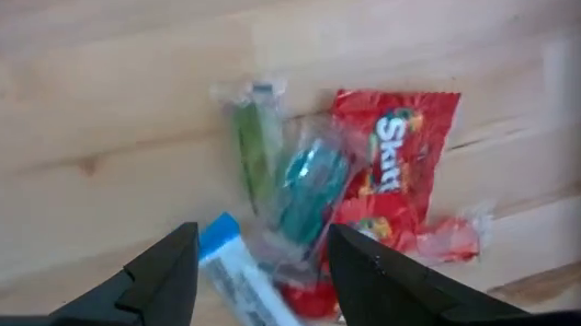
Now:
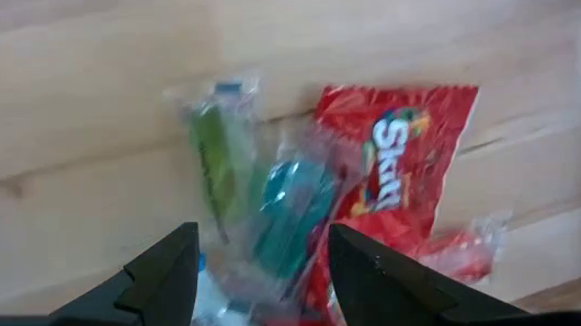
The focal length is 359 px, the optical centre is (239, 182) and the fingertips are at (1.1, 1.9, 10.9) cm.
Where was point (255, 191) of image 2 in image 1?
[281, 173]
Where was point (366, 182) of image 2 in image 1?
[371, 167]
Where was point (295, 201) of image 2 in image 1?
[313, 180]
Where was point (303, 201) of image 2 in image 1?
[319, 181]
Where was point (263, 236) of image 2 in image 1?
[287, 209]
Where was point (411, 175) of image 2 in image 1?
[408, 165]
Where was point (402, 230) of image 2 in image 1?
[402, 210]
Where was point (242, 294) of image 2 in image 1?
[268, 258]
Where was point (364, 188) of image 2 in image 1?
[369, 173]
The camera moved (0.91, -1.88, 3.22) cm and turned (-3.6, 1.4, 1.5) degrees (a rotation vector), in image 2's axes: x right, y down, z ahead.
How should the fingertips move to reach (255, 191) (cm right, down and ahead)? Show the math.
Match in image 1: (281, 173)
Lens distortion: small
Without the rotation = (281, 173) rotated by (3.6, -1.4, -1.5) degrees = (272, 149)
Shift in y = 149 - 191 = -42 px
Pixels from centre = 149 - 182 = -33 px
Depth = (focal length * move down - pixels from centre * move ahead) / shift = (359 * (-1.88) - (-33) * 3.22) / (-42) = (-674.92 - (-106.26)) / (-42) = -568.66 / (-42) = 13.5 cm
Right of the camera = (x - centre x) * depth / focal length = (255 - 239) * 13.5 / 359 = 0.6 cm
Down from the camera = (y - centre y) * depth / focal length = (191 - 182) * 13.5 / 359 = 0.3 cm
Offset = (right, down, depth) - fingertips = (0.6, 0.3, 13.5) - (1.1, 1.9, 10.9) = (-0.5, -1.6, 2.6) cm
Would closing now pinch that exact spot? no
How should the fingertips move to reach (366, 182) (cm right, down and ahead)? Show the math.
Match in image 1: (371, 167)
Lens distortion: small
Without the rotation = (371, 167) rotated by (3.6, -1.4, -1.5) degrees = (361, 141)
Shift in y = 141 - 182 = -41 px
Pixels from centre = 141 - 182 = -41 px
Depth = (focal length * move down - pixels from centre * move ahead) / shift = (359 * (-1.88) - (-41) * 3.22) / (-41) = (-674.92 - (-132.02)) / (-41) = -542.9 / (-41) = 13.2 cm
Right of the camera = (x - centre x) * depth / focal length = (366 - 239) * 13.2 / 359 = 4.7 cm
Down from the camera = (y - centre y) * depth / focal length = (182 - 182) * 13.2 / 359 = 0.0 cm
Offset = (right, down, depth) - fingertips = (4.7, 0.0, 13.2) - (1.1, 1.9, 10.9) = (3.6, -1.9, 2.3) cm
Would closing now pinch that exact spot? no
